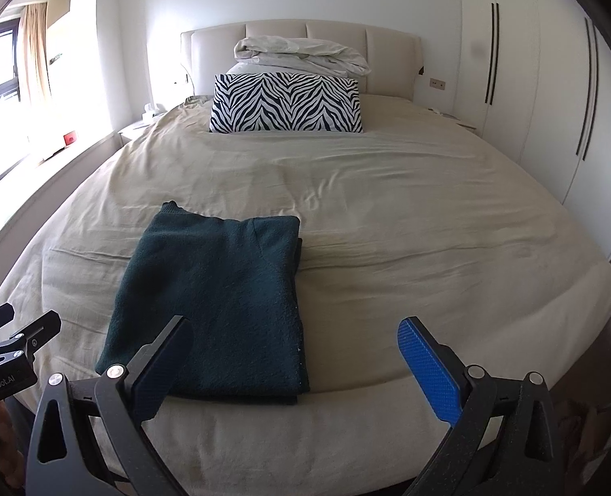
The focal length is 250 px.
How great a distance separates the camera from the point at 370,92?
1657mm

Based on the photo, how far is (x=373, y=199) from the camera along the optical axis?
47.9 centimetres

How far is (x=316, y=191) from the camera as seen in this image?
49.0cm

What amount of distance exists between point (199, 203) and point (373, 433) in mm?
458

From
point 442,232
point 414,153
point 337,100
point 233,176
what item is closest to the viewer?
point 442,232

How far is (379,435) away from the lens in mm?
175

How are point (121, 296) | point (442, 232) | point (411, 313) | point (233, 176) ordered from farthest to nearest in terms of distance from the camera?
point (233, 176)
point (442, 232)
point (411, 313)
point (121, 296)

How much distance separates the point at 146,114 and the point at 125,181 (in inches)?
65.33

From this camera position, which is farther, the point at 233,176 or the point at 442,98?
the point at 442,98

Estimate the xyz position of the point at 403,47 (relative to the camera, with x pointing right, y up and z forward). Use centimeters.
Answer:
(84.1, 166.2, 145.9)

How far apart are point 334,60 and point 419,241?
37.57 inches

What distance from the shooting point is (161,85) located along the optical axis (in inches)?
58.77

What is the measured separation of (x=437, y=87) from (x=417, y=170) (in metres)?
2.08

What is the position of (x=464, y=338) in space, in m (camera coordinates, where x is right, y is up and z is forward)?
(0.200, -0.113, 0.251)

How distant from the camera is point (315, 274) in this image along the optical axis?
1.071ft

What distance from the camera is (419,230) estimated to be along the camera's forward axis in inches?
16.12

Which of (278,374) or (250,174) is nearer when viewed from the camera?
(278,374)

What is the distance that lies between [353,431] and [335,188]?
43.6cm

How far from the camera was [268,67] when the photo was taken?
84.5 centimetres

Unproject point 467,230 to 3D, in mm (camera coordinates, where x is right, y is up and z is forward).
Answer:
(321, 34, 417)

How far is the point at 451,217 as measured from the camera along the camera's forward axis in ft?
1.46

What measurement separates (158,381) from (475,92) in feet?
8.24

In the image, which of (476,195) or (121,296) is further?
(476,195)
